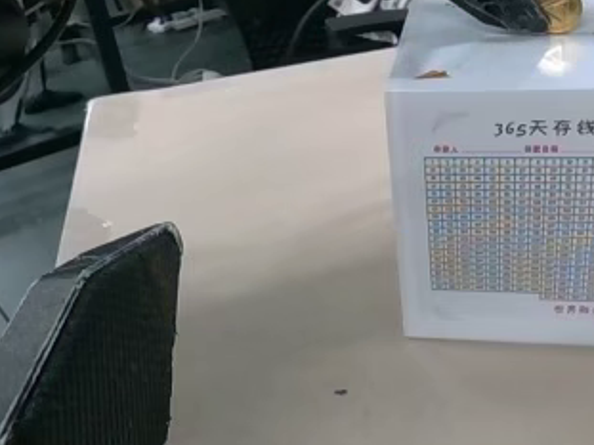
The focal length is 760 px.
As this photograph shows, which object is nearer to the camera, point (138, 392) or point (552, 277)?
point (138, 392)

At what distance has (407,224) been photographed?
1.191 feet

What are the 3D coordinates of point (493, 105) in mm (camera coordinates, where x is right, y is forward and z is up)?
(85, 320, 51)

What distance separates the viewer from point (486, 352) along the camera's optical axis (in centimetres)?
39.3

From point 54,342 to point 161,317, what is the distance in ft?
0.08

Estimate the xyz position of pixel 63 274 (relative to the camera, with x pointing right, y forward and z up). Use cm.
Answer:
(-2.4, 8.2, -0.5)

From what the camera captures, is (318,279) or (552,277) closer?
(552,277)

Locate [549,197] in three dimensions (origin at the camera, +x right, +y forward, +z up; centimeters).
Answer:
(11.3, 33.2, 1.1)

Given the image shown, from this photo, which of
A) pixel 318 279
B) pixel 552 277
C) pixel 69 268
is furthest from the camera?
pixel 318 279

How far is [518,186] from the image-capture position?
33.4 cm

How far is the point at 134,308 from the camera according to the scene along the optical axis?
3.44 inches

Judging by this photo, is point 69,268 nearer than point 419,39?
Yes

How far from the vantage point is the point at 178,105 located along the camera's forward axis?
623mm

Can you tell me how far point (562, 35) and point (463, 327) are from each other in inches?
6.01

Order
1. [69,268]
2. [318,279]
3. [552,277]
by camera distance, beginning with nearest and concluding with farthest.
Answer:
[69,268] < [552,277] < [318,279]

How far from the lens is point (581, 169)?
0.32 m

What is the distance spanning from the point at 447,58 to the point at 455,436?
0.18 metres

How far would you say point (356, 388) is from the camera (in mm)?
376

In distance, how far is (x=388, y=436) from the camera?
13.92 inches

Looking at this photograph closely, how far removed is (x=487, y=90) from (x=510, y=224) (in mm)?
65

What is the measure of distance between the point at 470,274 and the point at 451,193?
0.04m

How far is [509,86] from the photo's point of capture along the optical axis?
31.7cm

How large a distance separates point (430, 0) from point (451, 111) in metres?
0.10
